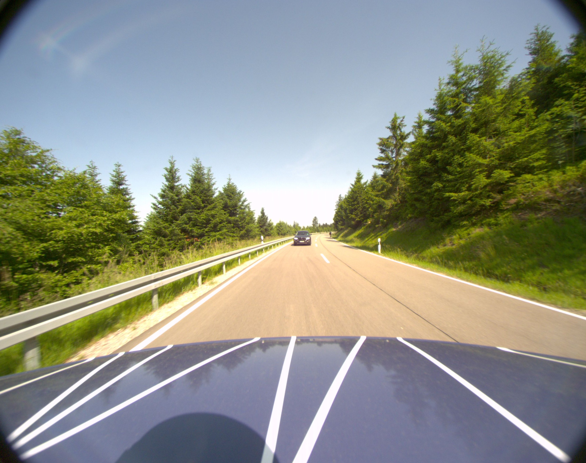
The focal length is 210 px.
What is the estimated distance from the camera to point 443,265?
33.0 ft

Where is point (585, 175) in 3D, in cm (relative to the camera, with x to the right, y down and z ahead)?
(1074, -213, 759)

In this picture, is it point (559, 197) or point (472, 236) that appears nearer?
point (559, 197)

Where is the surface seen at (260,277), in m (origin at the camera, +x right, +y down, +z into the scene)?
(-1.25, 1.63, 7.75)

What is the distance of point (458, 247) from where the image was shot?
10404 mm

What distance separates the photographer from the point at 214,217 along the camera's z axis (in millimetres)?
22142

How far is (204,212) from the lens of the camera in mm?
21798

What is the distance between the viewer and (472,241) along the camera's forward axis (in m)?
9.88

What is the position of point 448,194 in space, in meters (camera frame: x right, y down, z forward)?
(8.29, -2.09, 11.05)

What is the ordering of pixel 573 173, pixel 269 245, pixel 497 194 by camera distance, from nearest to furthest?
pixel 573 173
pixel 497 194
pixel 269 245

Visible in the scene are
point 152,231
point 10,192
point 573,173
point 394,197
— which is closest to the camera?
point 10,192

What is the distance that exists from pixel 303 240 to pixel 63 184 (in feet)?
63.8

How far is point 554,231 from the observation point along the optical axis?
7.19 metres

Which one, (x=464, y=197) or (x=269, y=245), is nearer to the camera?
(x=464, y=197)

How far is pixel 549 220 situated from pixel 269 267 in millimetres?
11207

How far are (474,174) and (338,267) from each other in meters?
8.64

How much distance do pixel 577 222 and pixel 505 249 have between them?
1957 mm

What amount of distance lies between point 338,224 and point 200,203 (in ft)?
187

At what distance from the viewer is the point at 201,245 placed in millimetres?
20220

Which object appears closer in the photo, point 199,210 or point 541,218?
point 541,218

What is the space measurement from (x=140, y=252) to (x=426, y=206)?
2631 cm

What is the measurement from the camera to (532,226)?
8117mm

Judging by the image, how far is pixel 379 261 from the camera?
1132 cm
